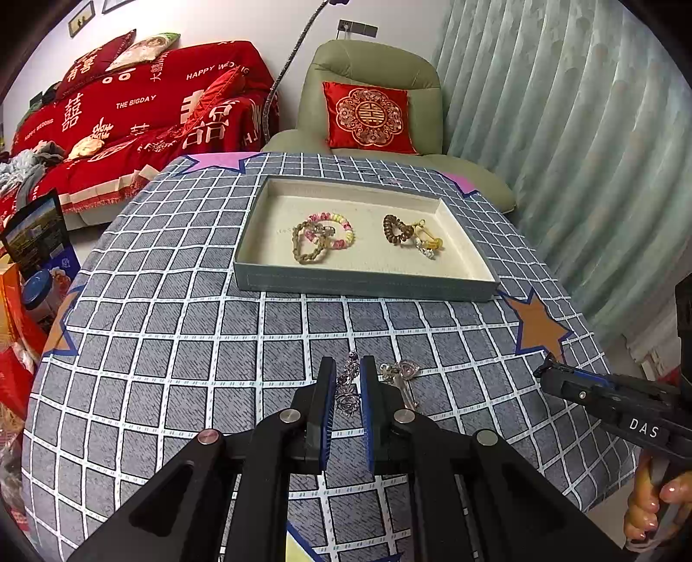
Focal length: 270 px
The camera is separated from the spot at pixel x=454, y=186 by 59.6 cm.
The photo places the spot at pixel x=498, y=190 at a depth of 87.6 cm.
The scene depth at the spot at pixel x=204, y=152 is 77.3 cm.
